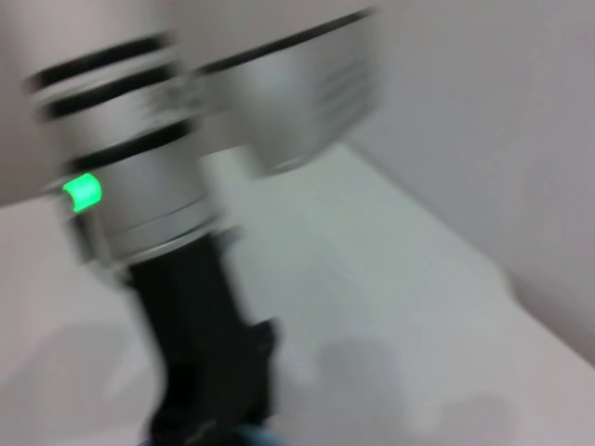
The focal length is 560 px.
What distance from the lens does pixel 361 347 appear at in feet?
1.68

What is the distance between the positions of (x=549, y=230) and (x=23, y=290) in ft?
1.72

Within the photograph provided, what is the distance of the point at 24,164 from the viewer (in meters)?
0.87

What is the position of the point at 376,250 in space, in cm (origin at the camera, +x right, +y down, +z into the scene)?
(8.0, 2.9, 62.3)

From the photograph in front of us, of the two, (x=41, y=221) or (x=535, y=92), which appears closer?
(x=535, y=92)

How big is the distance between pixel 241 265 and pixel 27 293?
22.0 centimetres

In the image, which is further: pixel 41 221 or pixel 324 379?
pixel 41 221

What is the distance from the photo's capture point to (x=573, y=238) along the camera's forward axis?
505 mm

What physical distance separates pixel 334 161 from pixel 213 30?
0.811 feet

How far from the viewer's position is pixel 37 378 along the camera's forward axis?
0.50m

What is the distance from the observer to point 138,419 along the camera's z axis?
45.9 cm

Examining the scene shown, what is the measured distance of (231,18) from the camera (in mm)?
774

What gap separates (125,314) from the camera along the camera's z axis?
55.6 cm

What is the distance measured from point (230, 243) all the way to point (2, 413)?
10.54 inches

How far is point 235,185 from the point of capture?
741 mm

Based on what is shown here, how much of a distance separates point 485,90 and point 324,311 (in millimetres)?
261

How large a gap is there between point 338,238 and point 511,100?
0.771ft

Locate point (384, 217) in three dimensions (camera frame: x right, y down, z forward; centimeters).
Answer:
(9.6, -0.8, 67.3)

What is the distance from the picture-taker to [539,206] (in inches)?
20.73

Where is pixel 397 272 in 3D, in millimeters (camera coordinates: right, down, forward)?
(98, 51, 592)
